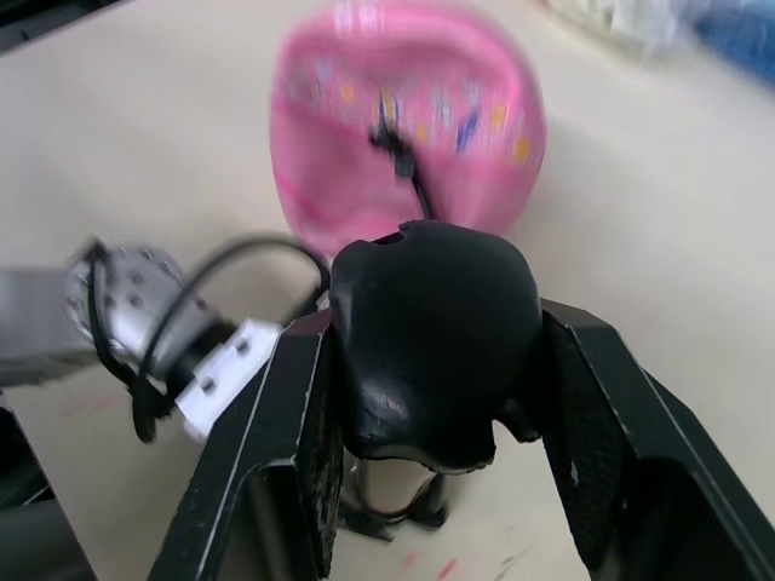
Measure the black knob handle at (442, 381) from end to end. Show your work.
Physical size ~ 4.6 cm
Endpoints: (427, 220), (452, 472)
Size in the image = sqrt((452 - 427)**2 + (472 - 220)**2) = 253 px
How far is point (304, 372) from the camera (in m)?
0.068
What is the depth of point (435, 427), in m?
0.070
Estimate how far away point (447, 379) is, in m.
0.072
